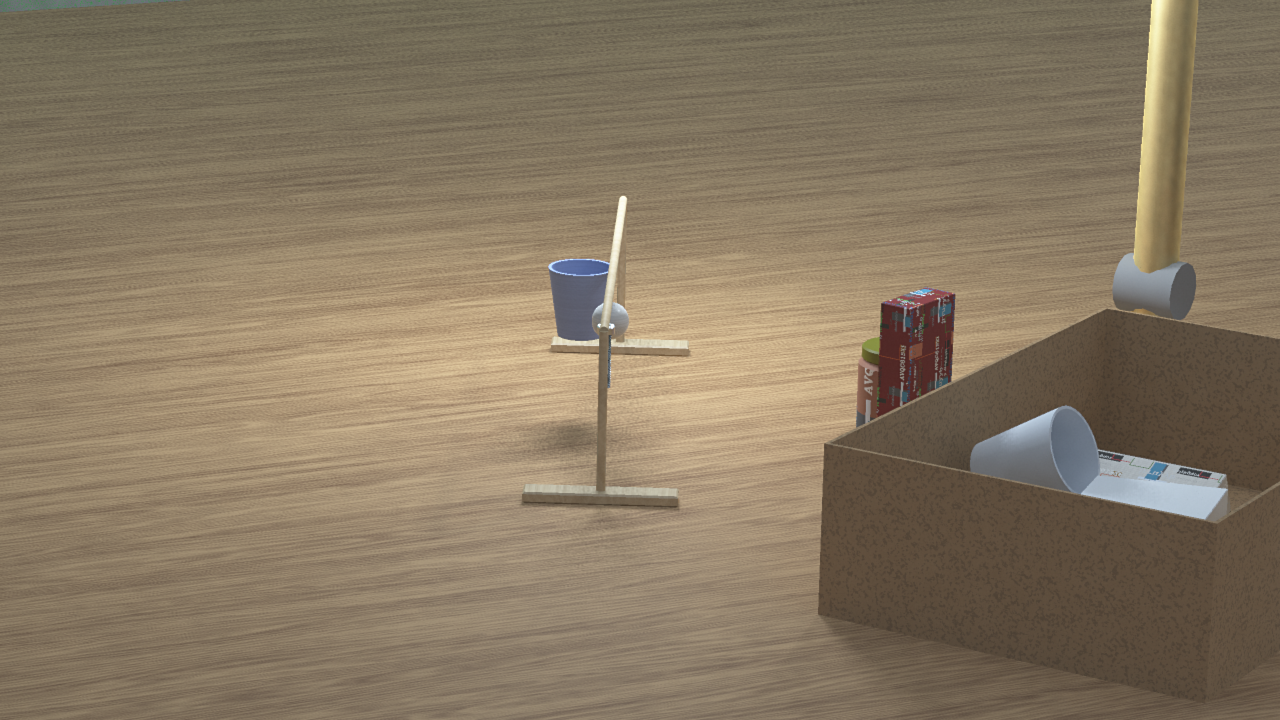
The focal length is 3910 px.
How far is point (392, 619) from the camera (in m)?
3.665
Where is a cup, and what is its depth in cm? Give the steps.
Location: (577, 296)
Opposite edges: (553, 300), (603, 300)
Size in pixels = 603 - 553 = 50 px
Actual size ~ 5.4 cm
Distance = focal length * actual size / size in pixels = 3910 * 5.4 / 50 = 422.3 cm
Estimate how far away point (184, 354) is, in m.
4.505
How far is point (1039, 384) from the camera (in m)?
4.028
